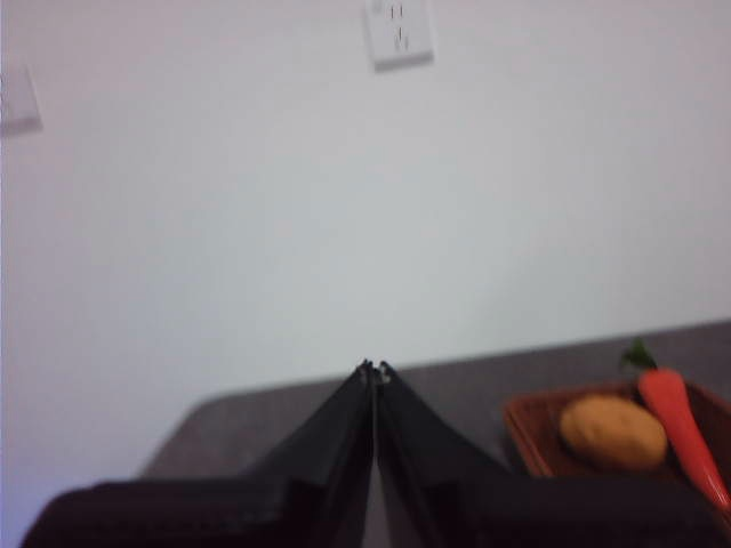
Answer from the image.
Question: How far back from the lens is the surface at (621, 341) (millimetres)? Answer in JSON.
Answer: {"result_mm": 812}

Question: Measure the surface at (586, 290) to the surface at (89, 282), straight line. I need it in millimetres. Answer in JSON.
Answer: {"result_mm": 797}

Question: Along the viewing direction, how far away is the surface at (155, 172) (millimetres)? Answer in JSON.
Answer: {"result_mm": 814}

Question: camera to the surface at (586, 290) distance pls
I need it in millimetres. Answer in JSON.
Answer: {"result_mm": 822}

